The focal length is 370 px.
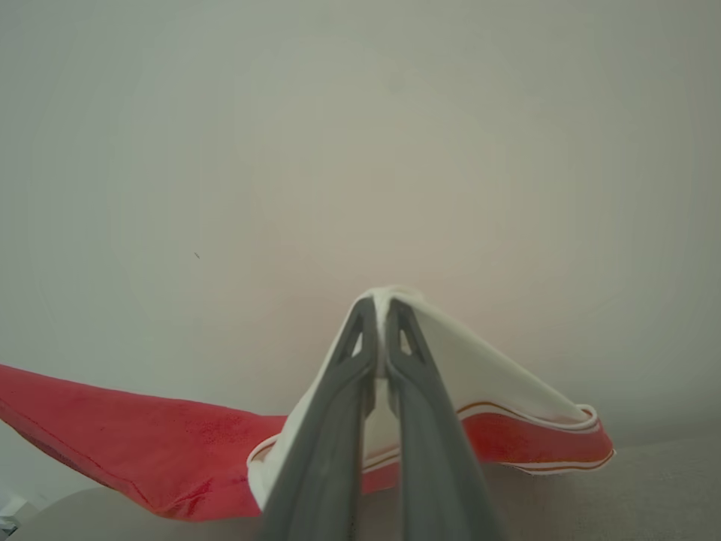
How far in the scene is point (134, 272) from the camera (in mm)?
532

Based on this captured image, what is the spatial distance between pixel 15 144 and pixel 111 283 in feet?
0.673

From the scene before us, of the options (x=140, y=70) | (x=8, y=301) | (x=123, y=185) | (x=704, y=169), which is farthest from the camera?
(x=8, y=301)

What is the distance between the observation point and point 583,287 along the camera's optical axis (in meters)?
0.336

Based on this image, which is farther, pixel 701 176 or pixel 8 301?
pixel 8 301

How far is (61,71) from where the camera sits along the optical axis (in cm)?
45.2

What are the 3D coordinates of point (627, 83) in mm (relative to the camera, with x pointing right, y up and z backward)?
(214, 151, -280)

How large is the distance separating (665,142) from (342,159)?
288 mm

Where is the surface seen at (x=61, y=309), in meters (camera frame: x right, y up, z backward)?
(-0.476, -0.064, -0.614)

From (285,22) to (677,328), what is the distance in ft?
1.519

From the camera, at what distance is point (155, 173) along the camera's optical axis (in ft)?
1.532

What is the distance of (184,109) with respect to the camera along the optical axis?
16.78 inches

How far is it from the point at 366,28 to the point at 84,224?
45.7 centimetres

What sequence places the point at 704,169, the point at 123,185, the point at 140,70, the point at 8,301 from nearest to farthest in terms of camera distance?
the point at 704,169 → the point at 140,70 → the point at 123,185 → the point at 8,301

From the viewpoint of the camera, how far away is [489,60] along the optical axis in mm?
314

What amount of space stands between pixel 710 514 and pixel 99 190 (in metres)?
0.701

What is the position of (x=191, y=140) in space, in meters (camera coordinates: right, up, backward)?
(-0.186, 0.144, -0.436)

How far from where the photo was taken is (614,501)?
0.809ft

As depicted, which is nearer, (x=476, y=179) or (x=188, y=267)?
(x=476, y=179)

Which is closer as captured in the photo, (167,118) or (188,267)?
(167,118)

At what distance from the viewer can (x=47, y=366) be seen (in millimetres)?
678

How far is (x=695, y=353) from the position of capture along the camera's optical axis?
0.315 metres

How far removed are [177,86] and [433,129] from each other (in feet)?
0.916
